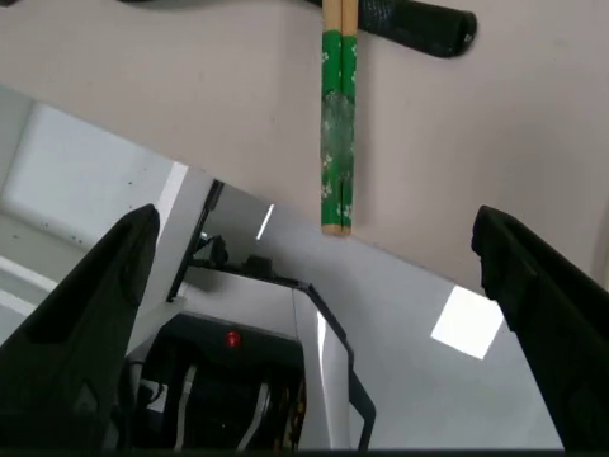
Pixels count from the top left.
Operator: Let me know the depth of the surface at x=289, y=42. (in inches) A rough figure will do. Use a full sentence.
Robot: The surface at x=289, y=42 is at a depth of 7 inches.
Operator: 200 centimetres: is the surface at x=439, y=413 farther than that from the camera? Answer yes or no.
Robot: no
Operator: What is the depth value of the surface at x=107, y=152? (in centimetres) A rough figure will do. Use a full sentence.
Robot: The camera is separated from the surface at x=107, y=152 by 61 centimetres.
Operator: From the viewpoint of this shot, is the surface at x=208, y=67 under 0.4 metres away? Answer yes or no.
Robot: yes
